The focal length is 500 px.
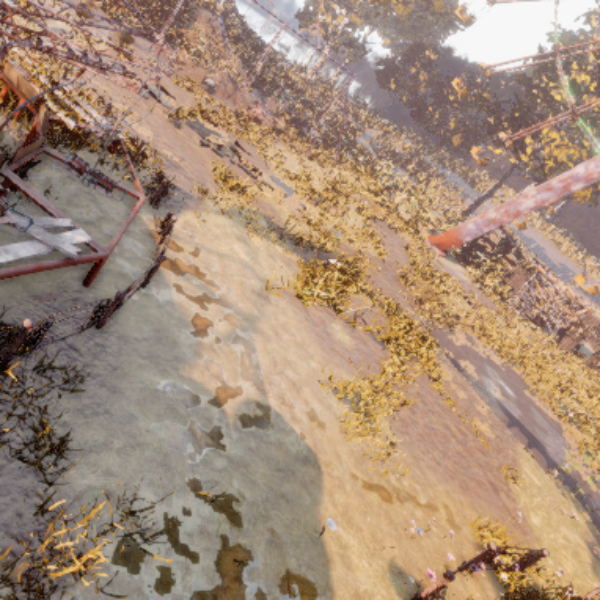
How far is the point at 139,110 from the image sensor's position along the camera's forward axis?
60.2 ft

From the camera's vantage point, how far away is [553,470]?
63.7 feet

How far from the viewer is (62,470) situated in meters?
6.54

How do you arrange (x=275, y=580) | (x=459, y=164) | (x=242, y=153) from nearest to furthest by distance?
1. (x=275, y=580)
2. (x=242, y=153)
3. (x=459, y=164)

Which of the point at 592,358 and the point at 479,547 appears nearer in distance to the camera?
the point at 479,547

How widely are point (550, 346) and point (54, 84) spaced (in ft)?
106

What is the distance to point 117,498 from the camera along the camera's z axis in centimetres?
720

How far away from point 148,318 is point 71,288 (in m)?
1.68

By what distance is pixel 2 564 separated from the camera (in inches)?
227

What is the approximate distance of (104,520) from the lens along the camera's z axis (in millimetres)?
6882

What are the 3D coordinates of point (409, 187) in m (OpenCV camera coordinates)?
(10.32, -11.01, 48.46)

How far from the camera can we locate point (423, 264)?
2758cm

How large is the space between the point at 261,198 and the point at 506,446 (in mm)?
12381

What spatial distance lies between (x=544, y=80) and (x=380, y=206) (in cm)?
2866

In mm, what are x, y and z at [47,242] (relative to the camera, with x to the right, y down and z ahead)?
(-4386, -997, 8276)

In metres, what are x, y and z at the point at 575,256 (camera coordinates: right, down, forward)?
(42.49, -7.47, 83.20)

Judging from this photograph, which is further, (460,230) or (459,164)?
(459,164)

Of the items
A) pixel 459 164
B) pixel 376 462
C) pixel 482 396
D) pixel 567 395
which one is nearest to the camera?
pixel 376 462

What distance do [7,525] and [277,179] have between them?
819 inches

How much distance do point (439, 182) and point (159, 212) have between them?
4983 centimetres

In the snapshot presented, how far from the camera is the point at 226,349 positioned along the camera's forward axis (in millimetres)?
11387

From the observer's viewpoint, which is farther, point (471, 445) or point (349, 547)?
point (471, 445)

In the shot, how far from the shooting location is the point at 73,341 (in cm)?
855
